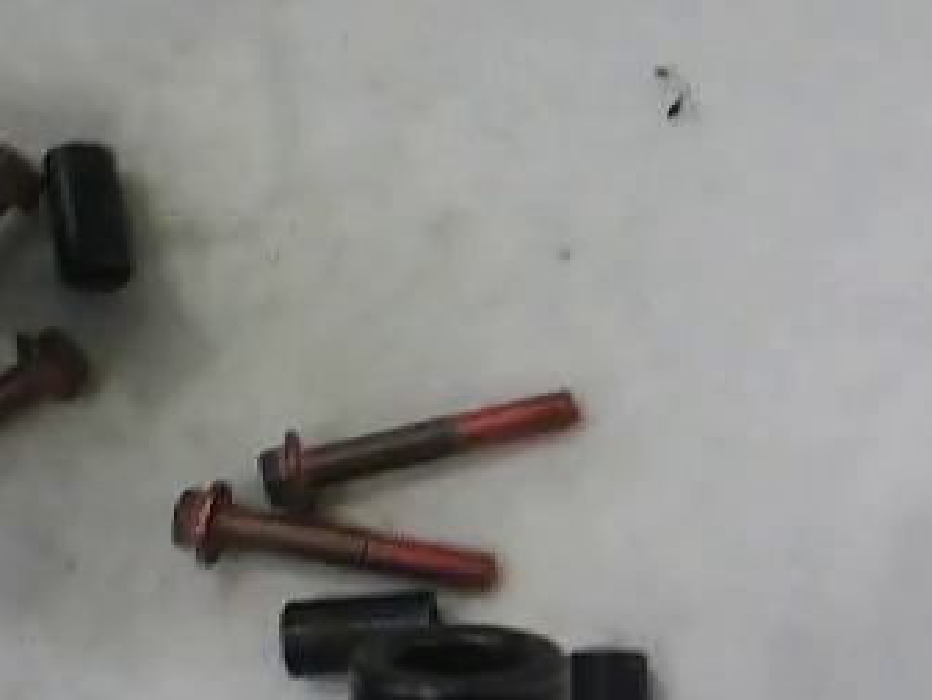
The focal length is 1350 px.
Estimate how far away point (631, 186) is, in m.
0.322
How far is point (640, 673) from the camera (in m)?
0.283
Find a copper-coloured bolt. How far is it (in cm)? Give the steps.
Pixel: (291, 471)
Endpoints: (264, 476), (565, 430)
Apparent size = sqrt((565 - 264)^2 + (476 - 430)^2) = 304 px
True size: about 7.0 cm
Depth = focal length * true size / apparent size = 1350 * 7.0 / 304 = 31.1 cm
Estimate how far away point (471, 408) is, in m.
0.315
